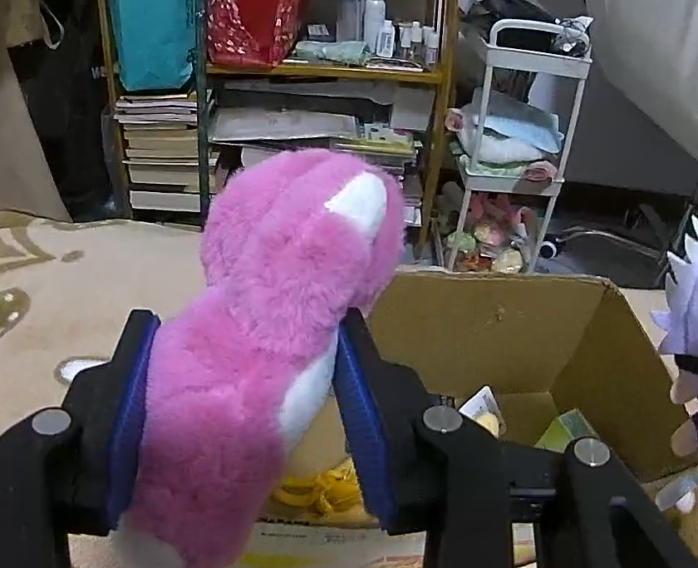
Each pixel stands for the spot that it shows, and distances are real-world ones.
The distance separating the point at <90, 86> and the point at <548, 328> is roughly 1.02m.
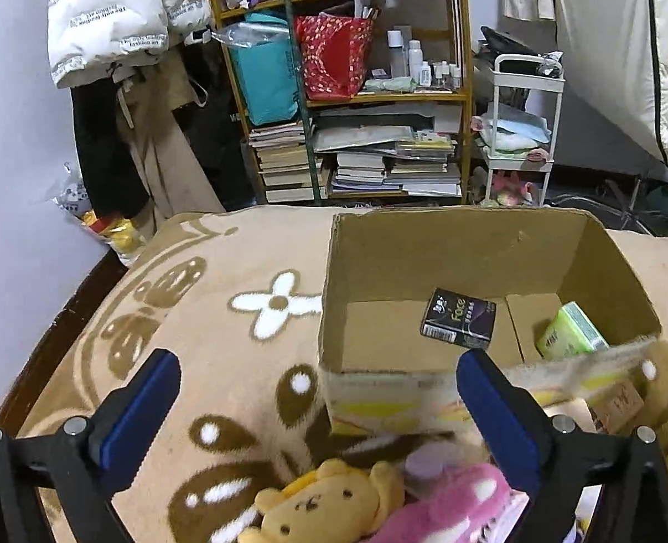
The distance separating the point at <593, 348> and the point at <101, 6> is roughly 0.97m.
